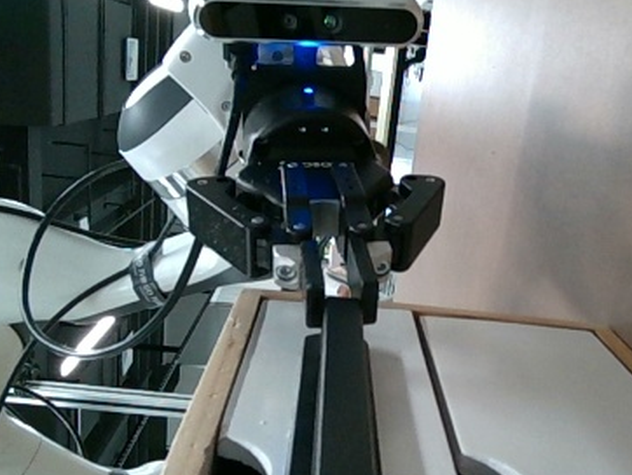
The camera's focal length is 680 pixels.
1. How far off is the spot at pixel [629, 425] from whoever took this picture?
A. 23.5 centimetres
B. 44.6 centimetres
A.
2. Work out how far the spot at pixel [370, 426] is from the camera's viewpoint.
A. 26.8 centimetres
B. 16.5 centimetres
B.
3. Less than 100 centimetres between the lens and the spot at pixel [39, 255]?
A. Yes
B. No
A.
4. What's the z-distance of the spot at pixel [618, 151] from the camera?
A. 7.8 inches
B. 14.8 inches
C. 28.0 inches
B.
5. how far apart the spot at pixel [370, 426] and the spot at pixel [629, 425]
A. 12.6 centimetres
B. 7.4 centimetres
A.
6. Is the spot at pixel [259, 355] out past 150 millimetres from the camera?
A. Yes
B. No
A.
